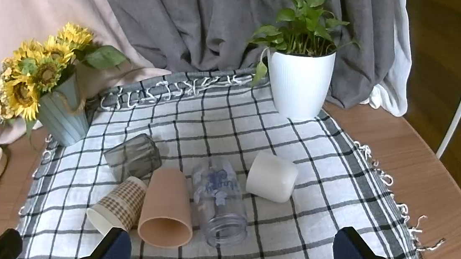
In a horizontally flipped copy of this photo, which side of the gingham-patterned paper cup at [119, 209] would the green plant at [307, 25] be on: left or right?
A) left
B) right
A)
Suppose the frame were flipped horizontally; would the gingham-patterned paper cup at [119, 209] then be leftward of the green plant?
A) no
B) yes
A)
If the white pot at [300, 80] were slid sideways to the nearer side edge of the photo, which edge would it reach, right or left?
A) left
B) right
B)
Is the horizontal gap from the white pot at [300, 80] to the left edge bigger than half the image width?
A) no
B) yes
B)
